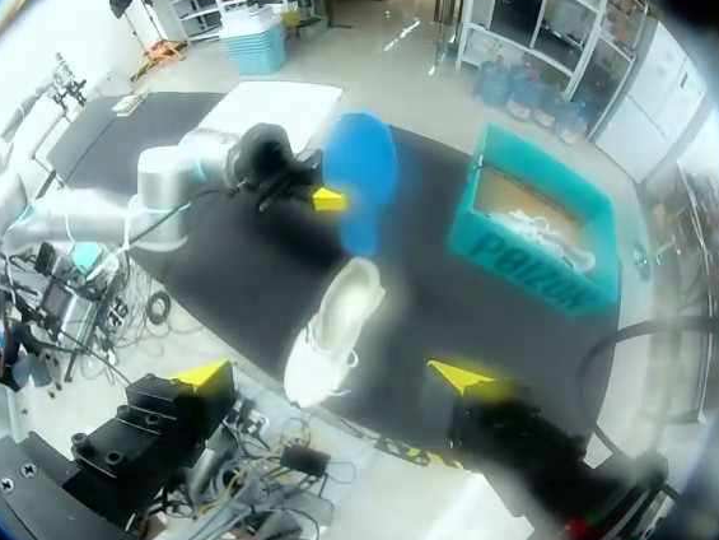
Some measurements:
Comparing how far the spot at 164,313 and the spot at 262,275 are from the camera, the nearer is the spot at 262,275.
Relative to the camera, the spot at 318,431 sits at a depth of 0.998 m.
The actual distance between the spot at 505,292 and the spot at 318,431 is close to 0.930 m.
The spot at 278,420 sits 0.994 m from the camera.
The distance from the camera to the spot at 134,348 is 1.186 m.
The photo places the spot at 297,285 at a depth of 0.542 m.
